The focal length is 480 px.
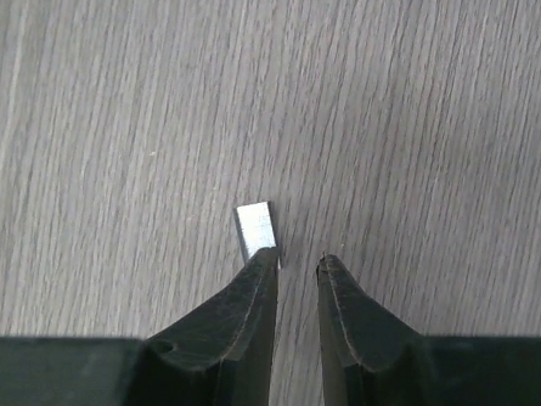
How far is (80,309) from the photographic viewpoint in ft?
0.584

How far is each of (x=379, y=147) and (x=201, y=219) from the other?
2.71 inches

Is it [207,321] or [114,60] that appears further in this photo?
[114,60]

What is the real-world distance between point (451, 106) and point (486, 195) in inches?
1.35

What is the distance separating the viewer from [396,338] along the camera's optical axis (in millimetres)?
79

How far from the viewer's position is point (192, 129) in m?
0.172

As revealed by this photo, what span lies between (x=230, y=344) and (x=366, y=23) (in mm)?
129

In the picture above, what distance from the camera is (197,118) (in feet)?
0.562

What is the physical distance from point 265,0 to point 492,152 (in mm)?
97

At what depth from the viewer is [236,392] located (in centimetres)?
7.1

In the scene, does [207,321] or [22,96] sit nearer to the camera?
[207,321]

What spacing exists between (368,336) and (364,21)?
12.3cm

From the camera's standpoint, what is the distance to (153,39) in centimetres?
17.1

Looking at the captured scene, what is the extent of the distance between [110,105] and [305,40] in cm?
7.3

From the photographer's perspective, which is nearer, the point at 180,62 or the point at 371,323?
the point at 371,323

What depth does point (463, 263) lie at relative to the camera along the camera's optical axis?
0.167m

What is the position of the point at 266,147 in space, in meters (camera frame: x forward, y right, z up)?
(0.170, -0.001, 0.020)

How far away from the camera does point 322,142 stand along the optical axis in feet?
0.553

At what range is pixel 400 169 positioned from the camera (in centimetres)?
16.7

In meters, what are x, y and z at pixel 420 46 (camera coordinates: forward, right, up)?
(0.164, 0.053, 0.055)

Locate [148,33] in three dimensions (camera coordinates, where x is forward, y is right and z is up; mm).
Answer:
(171, -43, 60)
